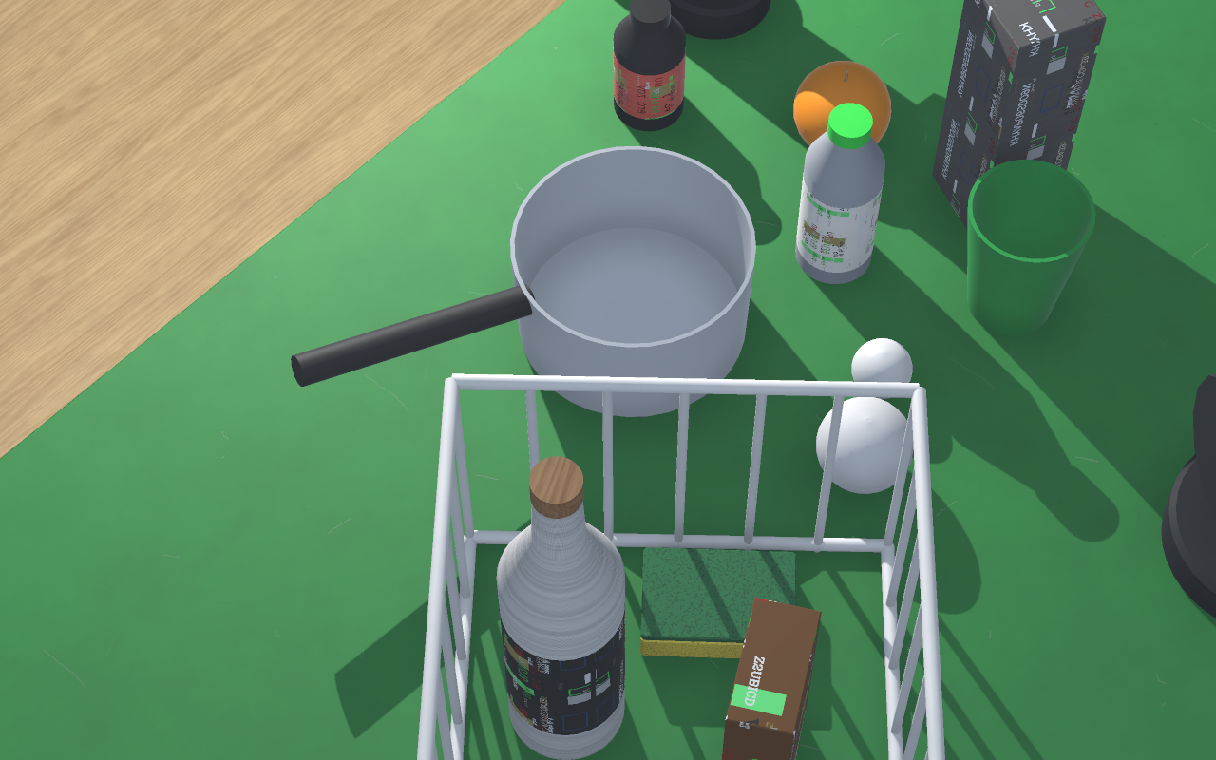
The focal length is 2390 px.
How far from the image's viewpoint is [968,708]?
156.7 centimetres

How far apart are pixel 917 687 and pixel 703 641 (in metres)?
0.145

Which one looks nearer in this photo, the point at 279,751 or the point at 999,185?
the point at 279,751

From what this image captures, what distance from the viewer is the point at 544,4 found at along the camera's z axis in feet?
9.735

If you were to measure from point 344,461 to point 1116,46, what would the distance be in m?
0.690

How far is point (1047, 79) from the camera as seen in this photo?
161.9 cm

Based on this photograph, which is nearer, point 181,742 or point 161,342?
point 181,742

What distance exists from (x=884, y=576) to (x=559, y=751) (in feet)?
0.829

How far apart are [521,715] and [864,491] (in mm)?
288

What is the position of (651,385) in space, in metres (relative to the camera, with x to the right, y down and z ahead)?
(0.026, 0.003, 1.452)

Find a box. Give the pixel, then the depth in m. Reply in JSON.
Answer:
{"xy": [1015, 88], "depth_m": 1.611}

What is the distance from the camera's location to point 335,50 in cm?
292.9

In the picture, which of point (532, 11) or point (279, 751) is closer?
point (279, 751)

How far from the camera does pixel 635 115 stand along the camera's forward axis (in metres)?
1.808

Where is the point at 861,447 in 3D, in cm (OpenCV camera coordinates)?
(17.0, 4.6, 160.2)

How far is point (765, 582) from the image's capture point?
5.192ft

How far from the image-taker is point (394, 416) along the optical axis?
1.688m

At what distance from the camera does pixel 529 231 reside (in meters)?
1.696

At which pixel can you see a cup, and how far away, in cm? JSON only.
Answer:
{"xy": [1025, 227], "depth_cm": 171.5}
